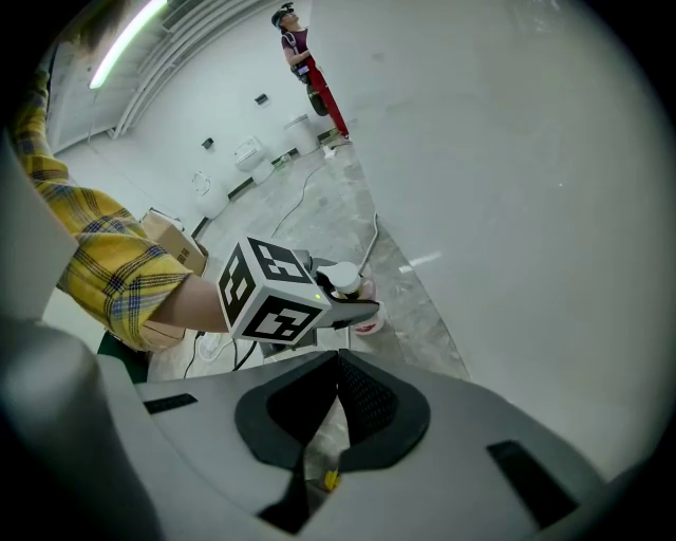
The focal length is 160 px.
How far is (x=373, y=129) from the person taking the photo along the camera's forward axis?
0.215 meters

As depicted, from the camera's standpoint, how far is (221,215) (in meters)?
2.043

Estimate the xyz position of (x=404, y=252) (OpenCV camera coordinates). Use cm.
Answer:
(18.3, -5.7, 43.1)

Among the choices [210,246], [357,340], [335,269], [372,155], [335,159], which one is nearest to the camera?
[335,269]

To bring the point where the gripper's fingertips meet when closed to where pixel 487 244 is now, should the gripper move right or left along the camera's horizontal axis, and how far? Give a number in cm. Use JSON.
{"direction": "right", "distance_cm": 14.3}

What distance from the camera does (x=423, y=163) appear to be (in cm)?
15.2

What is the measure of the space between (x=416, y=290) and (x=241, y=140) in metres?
3.112

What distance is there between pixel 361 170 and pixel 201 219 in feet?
10.400

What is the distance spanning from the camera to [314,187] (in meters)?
0.987

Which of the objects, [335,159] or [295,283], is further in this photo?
[335,159]

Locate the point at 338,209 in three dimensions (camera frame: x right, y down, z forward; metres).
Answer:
(-0.004, -0.289, 0.712)

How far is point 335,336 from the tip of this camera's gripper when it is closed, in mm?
312

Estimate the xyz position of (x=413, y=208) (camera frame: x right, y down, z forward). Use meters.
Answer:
(0.126, -0.108, 0.247)

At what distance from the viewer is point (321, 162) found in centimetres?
129.7

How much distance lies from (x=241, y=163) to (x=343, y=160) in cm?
148.0

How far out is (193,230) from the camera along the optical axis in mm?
2246

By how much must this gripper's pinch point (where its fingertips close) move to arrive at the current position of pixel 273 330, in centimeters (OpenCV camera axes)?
(-4.9, -0.4, 1.9)

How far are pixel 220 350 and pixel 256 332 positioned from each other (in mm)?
634

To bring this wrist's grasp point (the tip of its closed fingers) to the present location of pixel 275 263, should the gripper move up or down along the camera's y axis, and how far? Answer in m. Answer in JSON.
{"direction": "up", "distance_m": 0.060}

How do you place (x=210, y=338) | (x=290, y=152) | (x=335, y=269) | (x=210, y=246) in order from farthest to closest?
1. (x=290, y=152)
2. (x=210, y=246)
3. (x=210, y=338)
4. (x=335, y=269)

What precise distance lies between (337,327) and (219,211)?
9.791 ft

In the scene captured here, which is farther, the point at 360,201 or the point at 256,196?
the point at 256,196

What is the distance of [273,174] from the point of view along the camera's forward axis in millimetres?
1898

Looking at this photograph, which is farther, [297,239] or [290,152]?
[290,152]

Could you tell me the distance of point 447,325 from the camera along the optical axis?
293 millimetres

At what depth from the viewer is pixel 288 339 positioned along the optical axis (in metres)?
0.144

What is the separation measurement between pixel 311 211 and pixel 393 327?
692mm
